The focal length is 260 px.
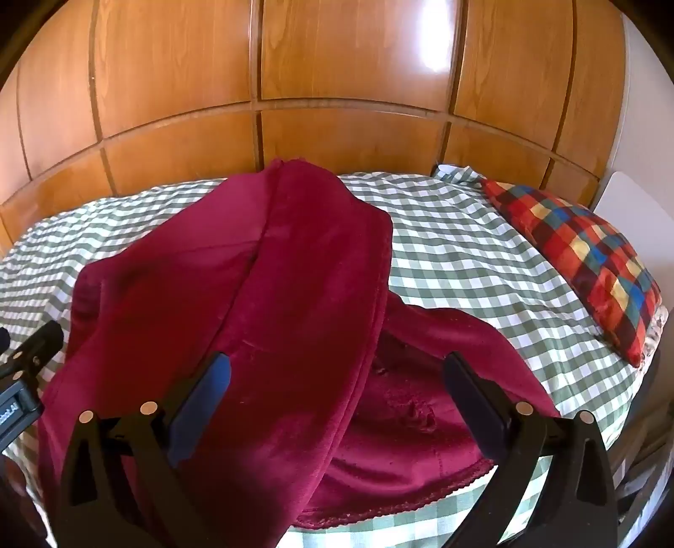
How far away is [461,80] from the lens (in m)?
0.367

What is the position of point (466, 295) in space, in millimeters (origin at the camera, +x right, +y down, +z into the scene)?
(138, 14, 255)

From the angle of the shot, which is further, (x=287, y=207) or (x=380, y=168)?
(x=380, y=168)

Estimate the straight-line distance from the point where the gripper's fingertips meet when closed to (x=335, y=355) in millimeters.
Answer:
33

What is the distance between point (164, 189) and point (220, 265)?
12.47 inches

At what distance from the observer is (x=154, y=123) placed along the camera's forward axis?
1.174 feet

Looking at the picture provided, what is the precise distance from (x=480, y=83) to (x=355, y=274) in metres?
0.525

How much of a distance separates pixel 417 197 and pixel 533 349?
0.293 metres

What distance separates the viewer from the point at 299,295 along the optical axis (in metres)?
0.199

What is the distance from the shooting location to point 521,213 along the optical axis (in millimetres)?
350

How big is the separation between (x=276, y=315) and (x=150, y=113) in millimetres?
518

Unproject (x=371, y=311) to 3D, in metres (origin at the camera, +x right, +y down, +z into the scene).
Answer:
(0.024, 0.021, 0.184)

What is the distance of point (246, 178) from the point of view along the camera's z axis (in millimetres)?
320

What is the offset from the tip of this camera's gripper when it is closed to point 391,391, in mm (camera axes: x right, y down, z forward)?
(37, 39, 38)

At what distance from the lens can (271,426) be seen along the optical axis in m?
0.125

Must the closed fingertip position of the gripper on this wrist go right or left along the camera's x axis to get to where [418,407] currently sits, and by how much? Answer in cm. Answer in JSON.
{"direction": "right", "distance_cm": 5.4}

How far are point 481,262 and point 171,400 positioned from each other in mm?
341

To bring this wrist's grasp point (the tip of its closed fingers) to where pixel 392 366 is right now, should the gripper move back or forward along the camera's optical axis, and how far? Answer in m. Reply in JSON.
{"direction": "forward", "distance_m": 0.050}

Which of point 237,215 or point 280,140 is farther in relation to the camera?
point 280,140

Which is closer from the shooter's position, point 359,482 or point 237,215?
point 359,482

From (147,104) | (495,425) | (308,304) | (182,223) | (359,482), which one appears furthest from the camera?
(147,104)

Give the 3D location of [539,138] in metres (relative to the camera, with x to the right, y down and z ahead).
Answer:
(0.537, -0.381, 0.452)

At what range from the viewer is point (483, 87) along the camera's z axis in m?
0.372

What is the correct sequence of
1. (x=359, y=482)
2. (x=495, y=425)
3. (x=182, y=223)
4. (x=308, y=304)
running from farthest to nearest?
(x=182, y=223) > (x=308, y=304) > (x=359, y=482) > (x=495, y=425)

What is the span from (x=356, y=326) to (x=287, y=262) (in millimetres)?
86

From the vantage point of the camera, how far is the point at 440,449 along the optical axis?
129 mm

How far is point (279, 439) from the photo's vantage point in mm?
119
